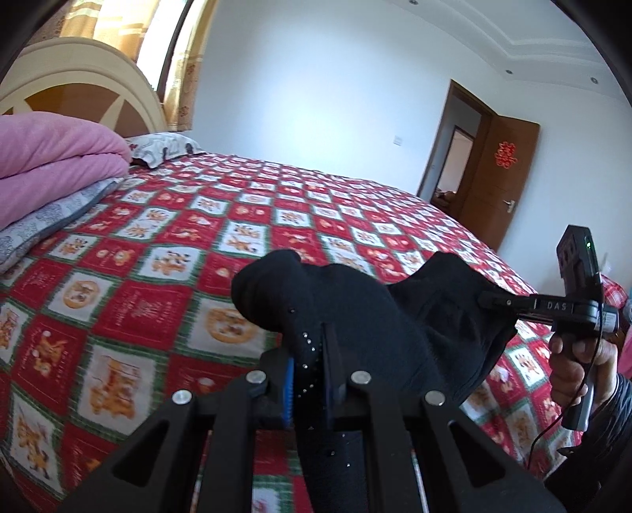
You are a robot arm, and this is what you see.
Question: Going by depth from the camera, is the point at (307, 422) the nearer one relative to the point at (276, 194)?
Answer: yes

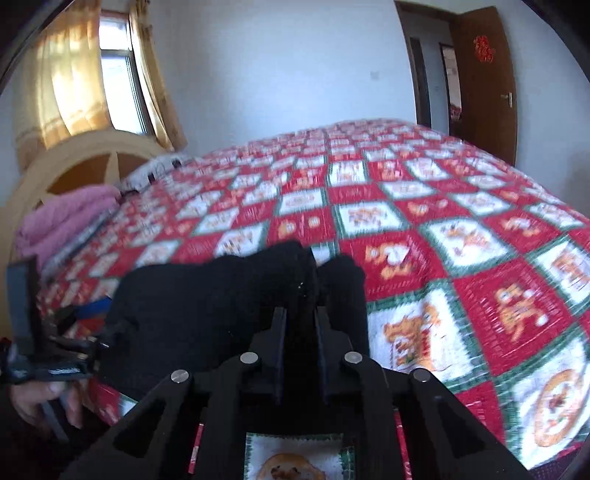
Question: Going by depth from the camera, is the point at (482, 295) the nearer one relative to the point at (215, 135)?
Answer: yes

